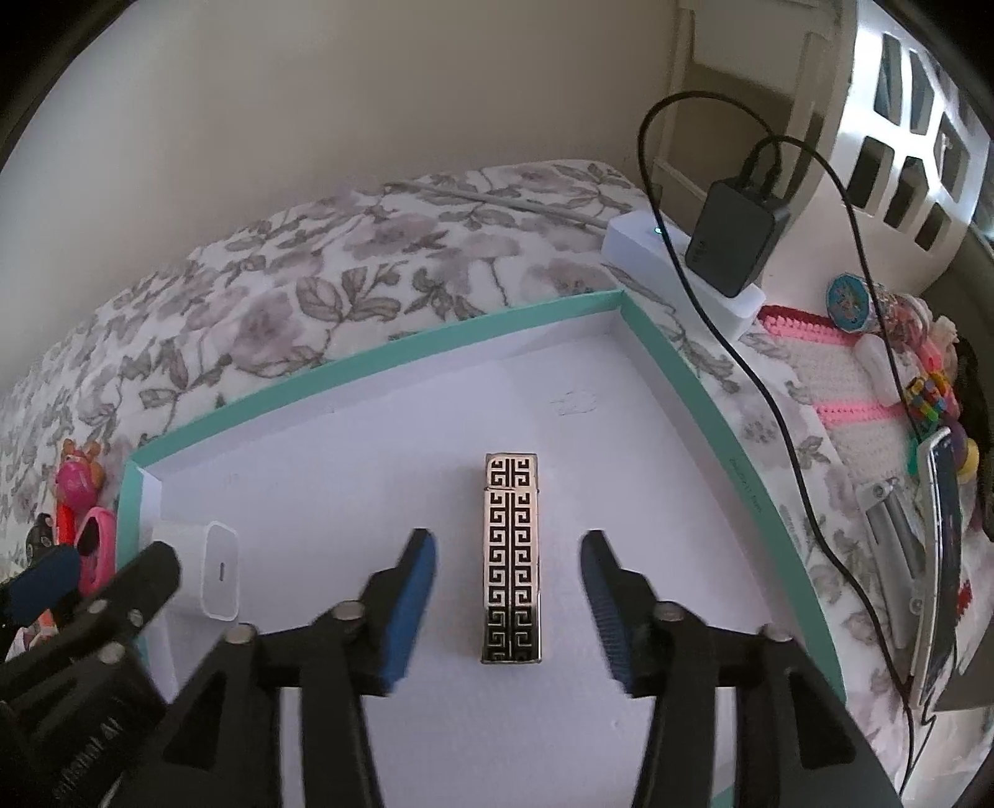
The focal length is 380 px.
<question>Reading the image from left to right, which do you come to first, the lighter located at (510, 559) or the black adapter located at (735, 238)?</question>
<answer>The lighter</answer>
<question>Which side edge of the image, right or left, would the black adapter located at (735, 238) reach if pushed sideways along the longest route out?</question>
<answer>Left</answer>
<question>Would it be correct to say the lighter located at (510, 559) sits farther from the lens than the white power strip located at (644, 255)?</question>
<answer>No</answer>
